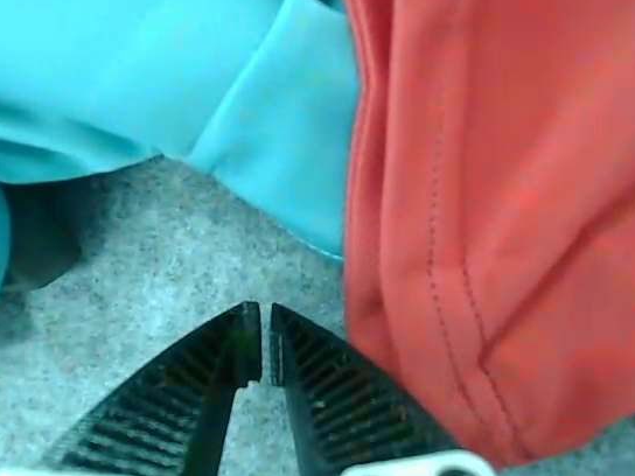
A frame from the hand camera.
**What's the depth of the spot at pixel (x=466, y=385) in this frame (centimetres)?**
11.5 cm

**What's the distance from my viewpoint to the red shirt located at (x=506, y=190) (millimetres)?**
110 mm

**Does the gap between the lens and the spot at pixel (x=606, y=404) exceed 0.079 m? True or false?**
true

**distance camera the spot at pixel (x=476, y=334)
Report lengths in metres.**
0.113 m

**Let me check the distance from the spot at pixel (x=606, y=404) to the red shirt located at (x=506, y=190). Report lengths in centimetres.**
4.9 cm

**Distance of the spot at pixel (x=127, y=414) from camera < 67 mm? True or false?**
false

